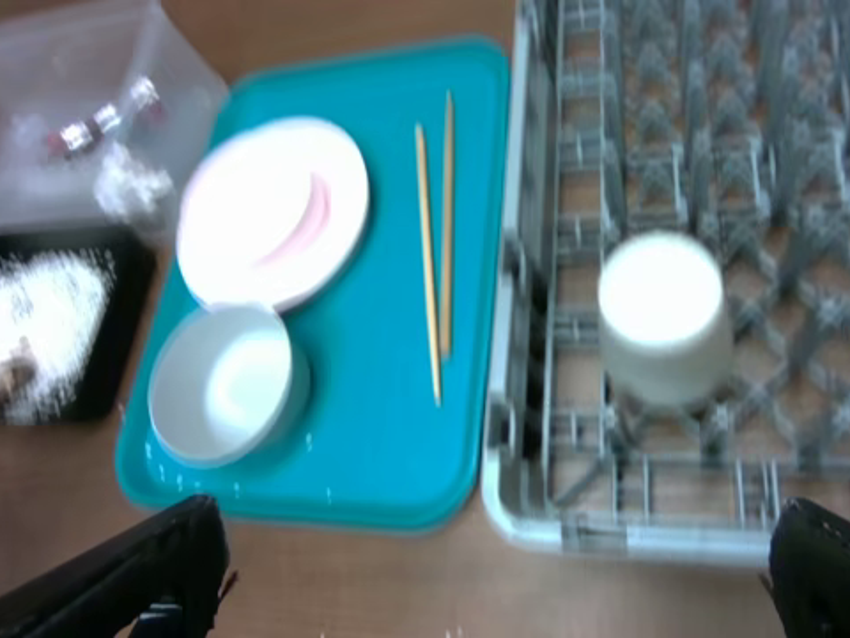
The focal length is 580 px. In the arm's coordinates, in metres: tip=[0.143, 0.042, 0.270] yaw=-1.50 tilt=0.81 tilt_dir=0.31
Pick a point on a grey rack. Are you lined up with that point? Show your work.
Grey rack: at (833, 133)
Spot straight below the gripper: (595, 529)
Gap right in the image ~ 0.164 m
Gap up in the image ~ 0.248 m
Image right, in the arm's axes = (cos(yaw), sin(yaw)) = (cos(-1.50), sin(-1.50)) = (0.071, -0.997)
Image up, in the arm's axes = (-sin(yaw), cos(yaw)) = (0.997, 0.071)
Move = gap right * image right + gap up * image up = 0.164 * (0.071, -0.997) + 0.248 * (0.997, 0.071) = (0.259, -0.146) m
New position = tip + move = (0.143, 0.042) + (0.259, -0.146) = (0.402, -0.104) m
Distance to move = sqrt(0.259**2 + (-0.146)**2) = 0.297 m
Lined up (within 0.02 m)? 0.297 >= 0.02, so no
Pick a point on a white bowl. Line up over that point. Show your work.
White bowl: at (227, 392)
Spot straight below the gripper: (595, 529)
Gap right in the image ~ -0.294 m
Gap up in the image ~ 0.100 m
Image right, in the arm's axes = (cos(yaw), sin(yaw)) = (cos(-1.50), sin(-1.50)) = (0.071, -0.997)
Image up, in the arm's axes = (-sin(yaw), cos(yaw)) = (0.997, 0.071)
Move = gap right * image right + gap up * image up = -0.294 * (0.071, -0.997) + 0.100 * (0.997, 0.071) = (0.079, 0.300) m
New position = tip + move = (0.143, 0.042) + (0.079, 0.300) = (0.222, 0.342) m
Distance to move = sqrt(0.079**2 + 0.300**2) = 0.310 m
Lined up to begin with (within 0.02 m)? 0.310 >= 0.02, so no
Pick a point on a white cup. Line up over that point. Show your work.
White cup: at (664, 316)
Spot straight below the gripper: (595, 529)
Gap right in the image ~ 0.037 m
Gap up in the image ~ 0.089 m
Image right, in the arm's axes = (cos(yaw), sin(yaw)) = (cos(-1.50), sin(-1.50)) = (0.071, -0.997)
Image up, in the arm's axes = (-sin(yaw), cos(yaw)) = (0.997, 0.071)
Move = gap right * image right + gap up * image up = 0.037 * (0.071, -0.997) + 0.089 * (0.997, 0.071) = (0.091, -0.031) m
New position = tip + move = (0.143, 0.042) + (0.091, -0.031) = (0.234, 0.011) m
Distance to move = sqrt(0.091**2 + (-0.031)**2) = 0.096 m
Lined up to begin with (within 0.02 m)? 0.096 >= 0.02, so no
